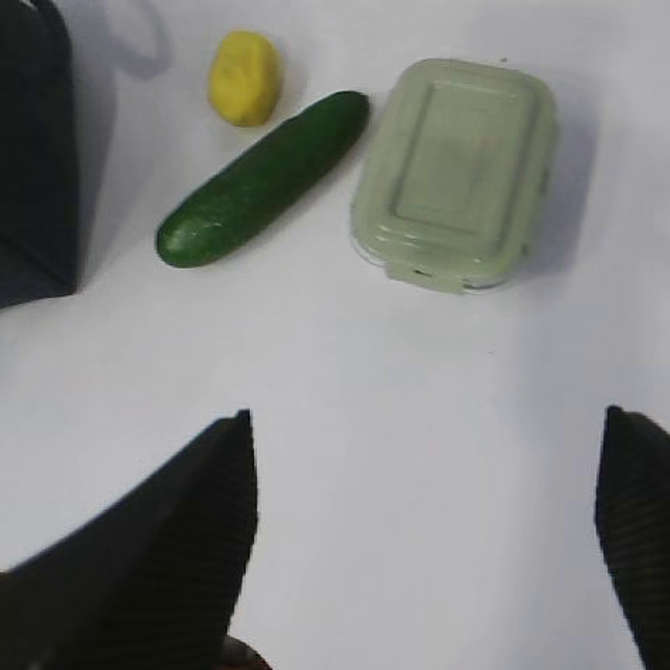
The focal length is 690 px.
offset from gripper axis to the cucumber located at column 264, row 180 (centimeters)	9.3 left / 3.1 down
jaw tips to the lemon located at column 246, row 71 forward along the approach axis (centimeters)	39.2
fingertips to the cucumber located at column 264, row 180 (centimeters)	34.9
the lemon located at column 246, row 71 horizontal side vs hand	left
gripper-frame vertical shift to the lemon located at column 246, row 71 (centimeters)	2.8 up
